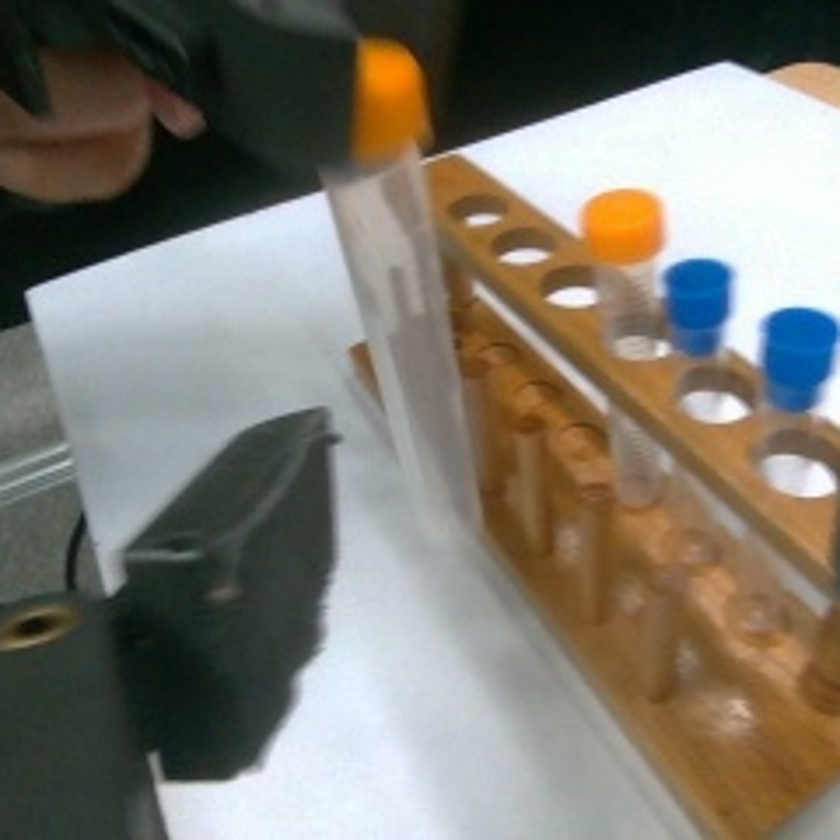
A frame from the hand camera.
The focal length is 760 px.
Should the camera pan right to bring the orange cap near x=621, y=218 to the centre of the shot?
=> Yes
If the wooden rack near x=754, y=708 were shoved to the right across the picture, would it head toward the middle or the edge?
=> The edge
